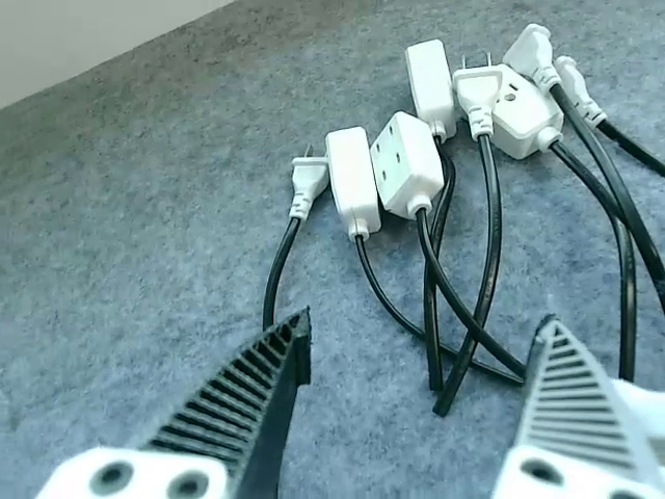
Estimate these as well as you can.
Which is further off, pixel (35, 191) or the loose plug at (308, 179)? Pixel (35, 191)
Tell me the distance between the camera and pixel (296, 246). 9.3 inches
Could you check which is nearer to the camera, pixel (295, 203) or pixel (421, 425)? Pixel (421, 425)
Which one is more in the foreground, pixel (331, 140) or pixel (61, 174)? Pixel (331, 140)
